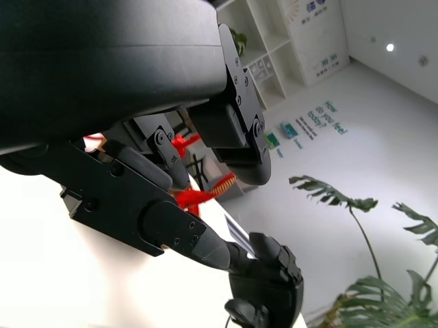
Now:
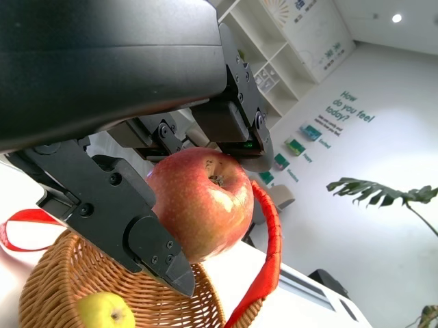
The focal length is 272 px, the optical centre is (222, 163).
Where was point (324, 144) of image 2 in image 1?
[297, 144]
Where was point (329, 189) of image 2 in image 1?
[291, 182]
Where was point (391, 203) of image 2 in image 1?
[337, 204]
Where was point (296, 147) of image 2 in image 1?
[272, 141]
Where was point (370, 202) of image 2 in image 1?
[321, 200]
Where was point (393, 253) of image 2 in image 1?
[328, 251]
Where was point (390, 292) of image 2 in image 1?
[317, 282]
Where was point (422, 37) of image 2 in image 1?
[406, 71]
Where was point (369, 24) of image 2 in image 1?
[366, 45]
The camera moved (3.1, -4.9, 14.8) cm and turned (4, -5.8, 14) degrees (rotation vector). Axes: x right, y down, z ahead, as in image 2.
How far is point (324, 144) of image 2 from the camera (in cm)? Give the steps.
Same point in image 1: (297, 144)
Lens distortion: small
With the camera's turn undone = (297, 144) rotated by (-4, 5.8, -14) degrees = (322, 141)
Shift in y = 141 - 144 = -3 px, too small to triangulate
Depth by eye ≈ 322.9 cm
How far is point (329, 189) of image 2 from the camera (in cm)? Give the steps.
Same point in image 1: (291, 182)
Lens distortion: small
With the camera's turn undone = (291, 182) rotated by (-4, 5.8, -14) degrees = (326, 181)
Shift in y = 181 - 189 = -8 px, too small to triangulate
Depth by eye ≈ 177.2 cm
